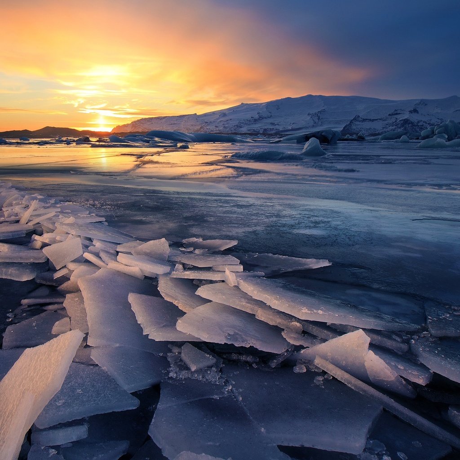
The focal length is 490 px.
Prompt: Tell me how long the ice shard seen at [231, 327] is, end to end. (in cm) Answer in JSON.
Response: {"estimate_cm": 52.9}

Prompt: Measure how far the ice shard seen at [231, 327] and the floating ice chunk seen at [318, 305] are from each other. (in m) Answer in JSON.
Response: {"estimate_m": 0.476}

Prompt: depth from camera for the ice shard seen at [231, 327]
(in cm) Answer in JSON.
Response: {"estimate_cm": 239.4}

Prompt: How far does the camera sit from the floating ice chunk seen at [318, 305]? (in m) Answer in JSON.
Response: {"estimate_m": 2.536}

